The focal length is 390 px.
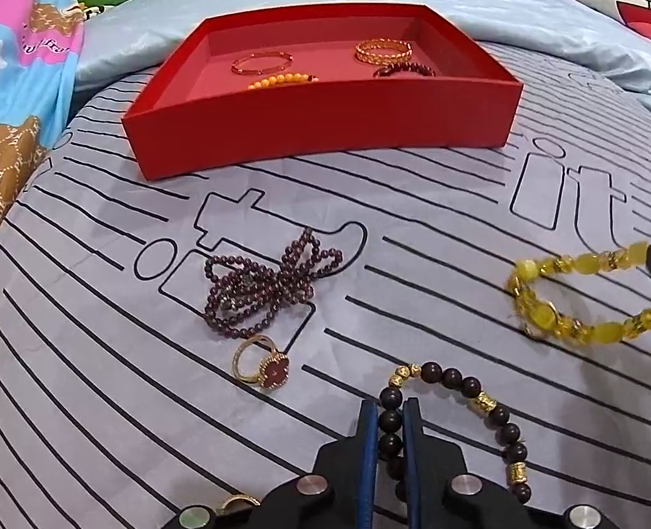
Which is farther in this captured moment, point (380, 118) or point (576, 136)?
point (576, 136)

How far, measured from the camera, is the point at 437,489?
0.234ft

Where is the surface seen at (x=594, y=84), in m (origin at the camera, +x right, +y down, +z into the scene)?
(0.308, -0.234, 0.344)

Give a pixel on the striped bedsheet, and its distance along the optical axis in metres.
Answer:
[451, 311], 0.158 metres

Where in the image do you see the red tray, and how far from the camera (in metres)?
[326,124], 0.215 metres

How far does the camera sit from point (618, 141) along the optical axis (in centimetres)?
25.4

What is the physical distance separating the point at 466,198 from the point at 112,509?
0.23m

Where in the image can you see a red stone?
(270, 369)

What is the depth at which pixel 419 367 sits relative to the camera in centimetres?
14.3

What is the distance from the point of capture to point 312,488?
0.07m

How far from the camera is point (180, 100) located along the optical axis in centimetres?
29.0

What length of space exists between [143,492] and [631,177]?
357 mm

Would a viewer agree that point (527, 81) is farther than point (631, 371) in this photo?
Yes

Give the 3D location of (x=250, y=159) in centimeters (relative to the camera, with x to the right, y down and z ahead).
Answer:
(-4.8, -6.5, 23.0)

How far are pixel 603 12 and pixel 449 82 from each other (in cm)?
104.5

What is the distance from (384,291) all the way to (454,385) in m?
0.05

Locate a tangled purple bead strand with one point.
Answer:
(263, 286)

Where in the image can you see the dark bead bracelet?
[454,424]

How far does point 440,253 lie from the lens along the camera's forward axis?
0.587 ft

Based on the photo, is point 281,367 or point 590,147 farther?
point 590,147

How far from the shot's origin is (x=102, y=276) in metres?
0.18

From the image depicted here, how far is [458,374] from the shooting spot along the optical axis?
0.14 m
